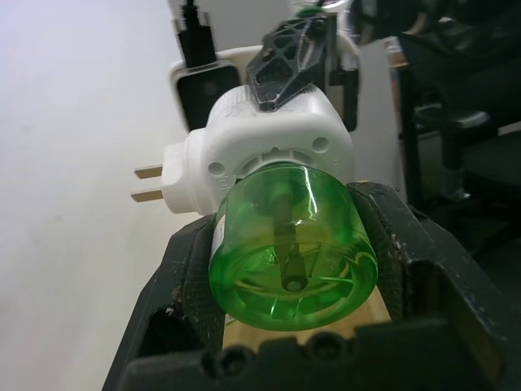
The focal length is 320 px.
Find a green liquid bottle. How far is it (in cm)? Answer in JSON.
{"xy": [294, 261], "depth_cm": 8.3}
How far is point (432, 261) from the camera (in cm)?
6.1
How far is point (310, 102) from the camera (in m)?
0.108
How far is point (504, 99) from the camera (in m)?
0.866
